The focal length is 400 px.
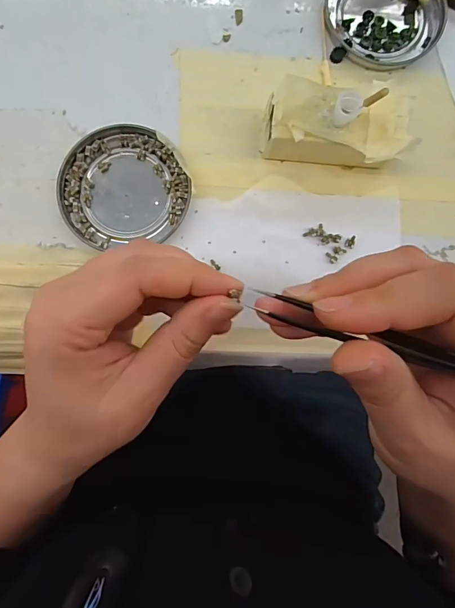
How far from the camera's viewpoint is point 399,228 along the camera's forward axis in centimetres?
25.2

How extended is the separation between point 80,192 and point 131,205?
0.032m

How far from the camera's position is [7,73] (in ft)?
0.805

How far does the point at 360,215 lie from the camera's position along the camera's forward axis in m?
0.252

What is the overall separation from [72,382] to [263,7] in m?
0.262

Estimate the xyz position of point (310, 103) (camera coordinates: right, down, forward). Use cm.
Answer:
(4.8, -11.5, 21.7)

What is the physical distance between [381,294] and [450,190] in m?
0.173

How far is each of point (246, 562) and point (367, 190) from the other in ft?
0.723

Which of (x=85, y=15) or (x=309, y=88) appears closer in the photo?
(x=309, y=88)

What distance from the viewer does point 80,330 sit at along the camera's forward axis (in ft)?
0.496

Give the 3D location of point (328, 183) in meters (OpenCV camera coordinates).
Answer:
(0.066, -0.079, 0.251)

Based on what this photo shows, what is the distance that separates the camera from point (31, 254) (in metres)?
0.243

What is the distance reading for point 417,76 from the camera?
9.93 inches

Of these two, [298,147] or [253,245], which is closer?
[298,147]

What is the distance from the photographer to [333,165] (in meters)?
0.251

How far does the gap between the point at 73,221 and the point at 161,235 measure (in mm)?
55

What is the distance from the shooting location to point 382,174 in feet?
0.825

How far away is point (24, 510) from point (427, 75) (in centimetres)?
35.0

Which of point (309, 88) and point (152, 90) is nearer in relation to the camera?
point (309, 88)

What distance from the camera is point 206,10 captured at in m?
0.248

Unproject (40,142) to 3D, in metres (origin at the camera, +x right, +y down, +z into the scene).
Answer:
(-0.121, -0.105, 0.246)
